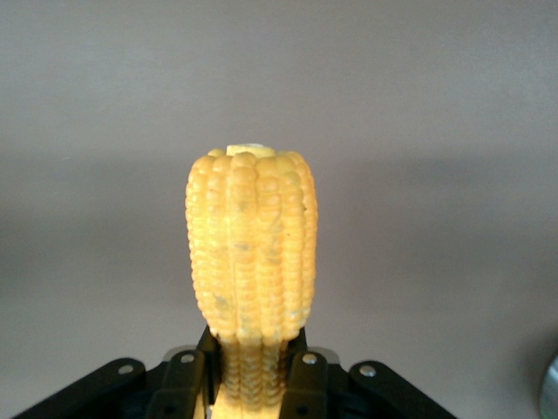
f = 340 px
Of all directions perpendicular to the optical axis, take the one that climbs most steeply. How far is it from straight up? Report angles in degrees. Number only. 73
